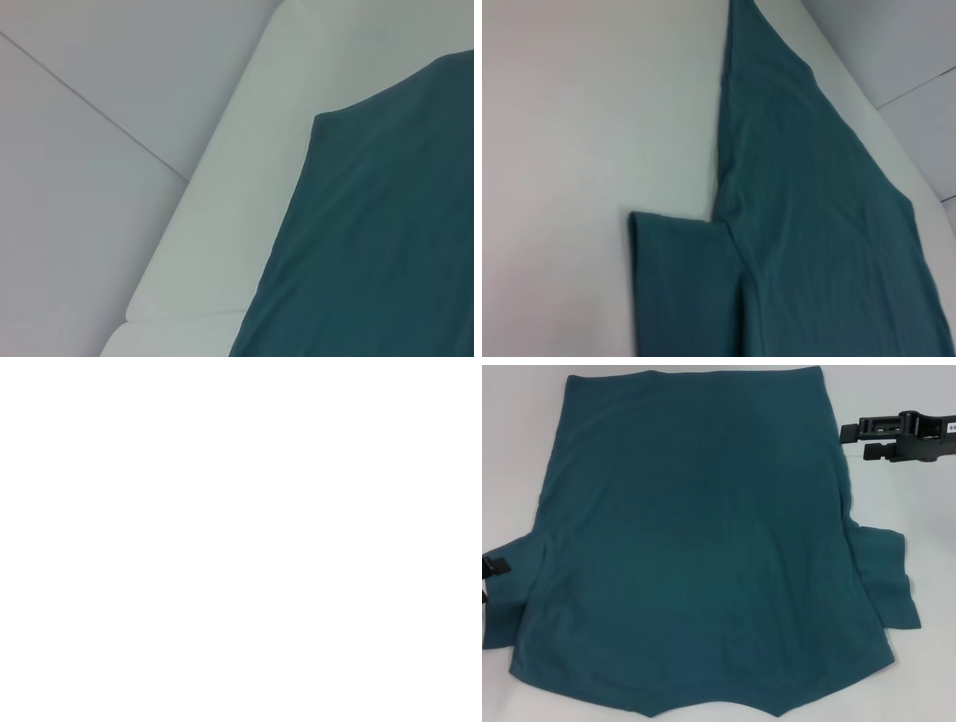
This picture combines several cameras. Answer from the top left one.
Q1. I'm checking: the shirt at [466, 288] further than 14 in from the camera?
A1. Yes

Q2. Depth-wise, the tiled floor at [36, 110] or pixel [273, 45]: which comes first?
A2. The tiled floor at [36, 110]

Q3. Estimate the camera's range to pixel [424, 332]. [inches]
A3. 19.9 in

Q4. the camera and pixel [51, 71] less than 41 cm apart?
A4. No

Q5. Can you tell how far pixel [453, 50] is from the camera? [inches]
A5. 28.2 in

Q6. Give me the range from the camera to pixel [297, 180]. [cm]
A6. 78.9 cm

